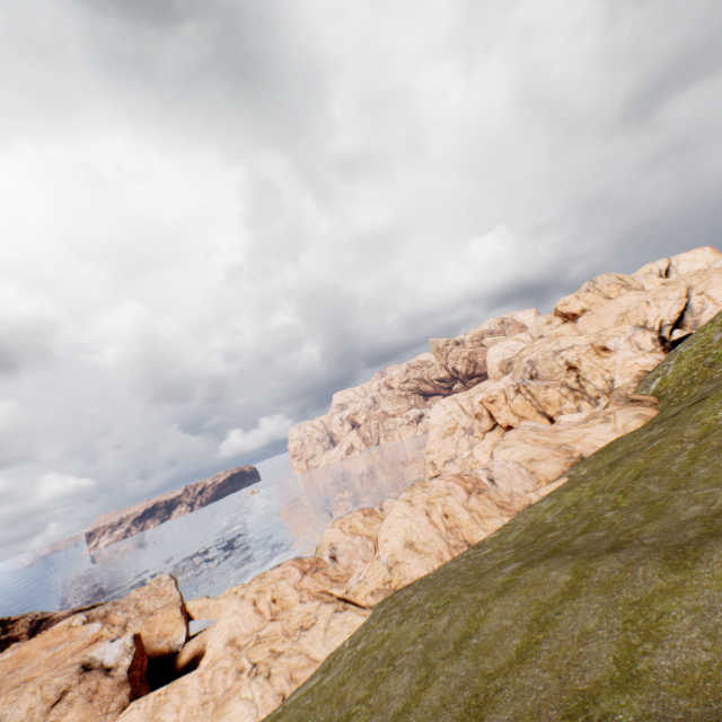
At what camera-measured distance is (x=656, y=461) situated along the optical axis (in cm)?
2078

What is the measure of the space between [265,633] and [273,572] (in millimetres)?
10398

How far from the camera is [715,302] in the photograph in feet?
172

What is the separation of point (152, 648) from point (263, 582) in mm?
35061

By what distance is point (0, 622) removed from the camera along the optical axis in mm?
72188

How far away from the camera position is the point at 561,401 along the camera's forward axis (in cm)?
5925

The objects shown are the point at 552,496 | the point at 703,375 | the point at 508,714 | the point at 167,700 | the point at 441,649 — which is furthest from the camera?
the point at 703,375

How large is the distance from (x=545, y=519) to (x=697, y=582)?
1635cm

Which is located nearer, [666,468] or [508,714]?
[508,714]

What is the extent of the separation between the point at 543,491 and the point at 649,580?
23.6m

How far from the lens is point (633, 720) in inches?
253

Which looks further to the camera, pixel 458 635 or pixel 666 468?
pixel 666 468

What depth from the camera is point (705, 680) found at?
21.2 ft

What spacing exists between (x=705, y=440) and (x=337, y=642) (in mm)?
23068

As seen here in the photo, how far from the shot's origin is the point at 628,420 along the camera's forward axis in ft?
122

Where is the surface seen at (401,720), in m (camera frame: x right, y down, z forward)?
(1.18, 10.57, 10.62)

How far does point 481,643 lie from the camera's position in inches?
461

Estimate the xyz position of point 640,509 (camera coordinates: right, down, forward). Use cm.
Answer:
(1251, 665, 1617)

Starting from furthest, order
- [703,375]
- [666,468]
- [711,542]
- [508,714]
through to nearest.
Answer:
[703,375]
[666,468]
[711,542]
[508,714]

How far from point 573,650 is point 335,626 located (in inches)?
677

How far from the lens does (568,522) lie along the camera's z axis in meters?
20.1

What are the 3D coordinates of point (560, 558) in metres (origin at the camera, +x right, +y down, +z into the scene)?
(7.92, 7.87, 14.35)
